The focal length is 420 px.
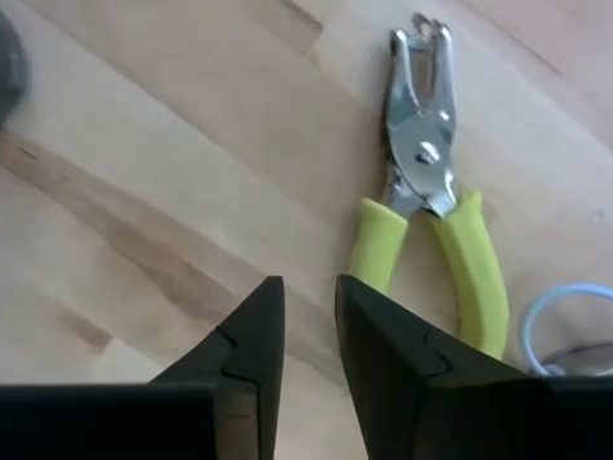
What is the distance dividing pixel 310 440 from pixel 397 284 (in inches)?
3.01

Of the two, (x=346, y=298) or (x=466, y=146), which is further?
(x=466, y=146)

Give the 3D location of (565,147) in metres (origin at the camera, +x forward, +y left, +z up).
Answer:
(0.162, -0.096, 0.031)

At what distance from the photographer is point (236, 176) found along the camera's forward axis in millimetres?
155

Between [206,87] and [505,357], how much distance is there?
6.17 inches

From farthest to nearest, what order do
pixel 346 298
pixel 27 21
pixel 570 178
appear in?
pixel 570 178, pixel 27 21, pixel 346 298

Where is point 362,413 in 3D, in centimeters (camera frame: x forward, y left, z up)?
(9.3, -1.2, -4.1)

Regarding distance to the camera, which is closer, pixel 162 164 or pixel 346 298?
pixel 346 298

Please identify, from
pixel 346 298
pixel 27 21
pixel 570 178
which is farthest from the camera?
pixel 570 178

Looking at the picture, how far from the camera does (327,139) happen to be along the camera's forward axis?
6.08 inches

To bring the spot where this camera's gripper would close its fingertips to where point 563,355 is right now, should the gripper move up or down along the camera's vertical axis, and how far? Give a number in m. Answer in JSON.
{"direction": "down", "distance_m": 0.033}

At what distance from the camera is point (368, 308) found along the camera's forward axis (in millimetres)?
88

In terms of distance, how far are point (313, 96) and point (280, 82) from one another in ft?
0.043

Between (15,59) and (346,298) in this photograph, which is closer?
(346,298)

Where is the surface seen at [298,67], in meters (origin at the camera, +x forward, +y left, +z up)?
(0.149, 0.003, 0.058)

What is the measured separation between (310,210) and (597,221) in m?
0.111

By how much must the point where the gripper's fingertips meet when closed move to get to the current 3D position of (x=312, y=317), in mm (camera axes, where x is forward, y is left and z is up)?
(57, 1, -17)

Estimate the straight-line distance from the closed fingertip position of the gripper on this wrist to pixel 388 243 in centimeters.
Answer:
4.6

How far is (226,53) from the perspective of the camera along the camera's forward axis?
14.6 centimetres

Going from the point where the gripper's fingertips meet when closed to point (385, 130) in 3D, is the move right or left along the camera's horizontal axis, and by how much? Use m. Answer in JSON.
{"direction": "right", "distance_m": 0.025}

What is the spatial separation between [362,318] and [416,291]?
83 millimetres

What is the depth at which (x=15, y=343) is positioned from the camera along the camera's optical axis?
0.160 meters

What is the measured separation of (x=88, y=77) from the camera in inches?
5.66

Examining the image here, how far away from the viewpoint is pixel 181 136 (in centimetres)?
15.0

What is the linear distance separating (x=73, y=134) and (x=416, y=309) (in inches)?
5.79

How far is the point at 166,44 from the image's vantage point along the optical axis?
5.66 inches

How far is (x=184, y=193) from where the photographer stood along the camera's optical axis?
15.4 centimetres
